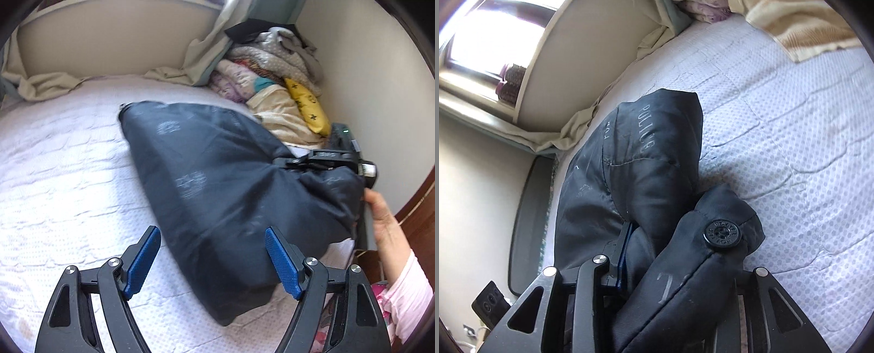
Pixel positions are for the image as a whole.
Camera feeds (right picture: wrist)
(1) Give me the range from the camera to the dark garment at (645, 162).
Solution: Close to 4.6 inches.
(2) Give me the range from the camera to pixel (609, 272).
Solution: Close to 3.1 inches.
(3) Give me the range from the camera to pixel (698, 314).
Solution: Close to 1.9 inches.
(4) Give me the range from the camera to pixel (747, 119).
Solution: Close to 6.8 inches.
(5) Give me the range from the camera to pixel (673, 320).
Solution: Close to 1.8 inches.
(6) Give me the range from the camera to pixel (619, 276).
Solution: Close to 3.0 inches.
